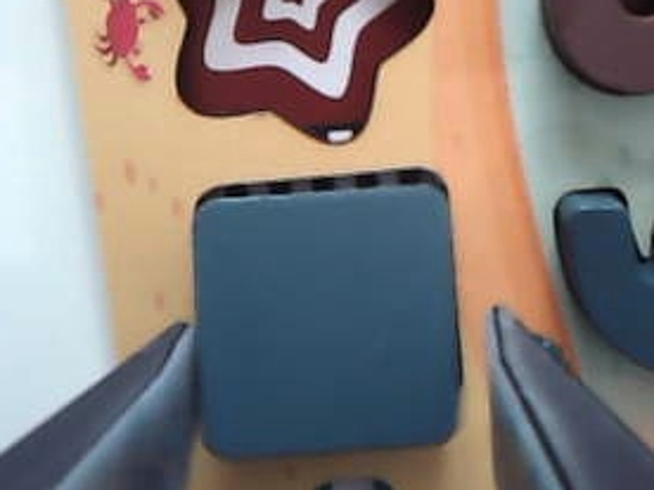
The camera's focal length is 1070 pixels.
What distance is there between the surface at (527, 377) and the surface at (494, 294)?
4.7 centimetres.
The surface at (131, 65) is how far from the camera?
14.0 centimetres.
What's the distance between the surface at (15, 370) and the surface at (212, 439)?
3.1 centimetres.
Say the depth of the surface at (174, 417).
11.6 centimetres.
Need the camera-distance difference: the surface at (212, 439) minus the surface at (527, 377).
3.5 centimetres.
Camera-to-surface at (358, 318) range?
13.3 centimetres.
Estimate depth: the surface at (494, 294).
14.6 centimetres.
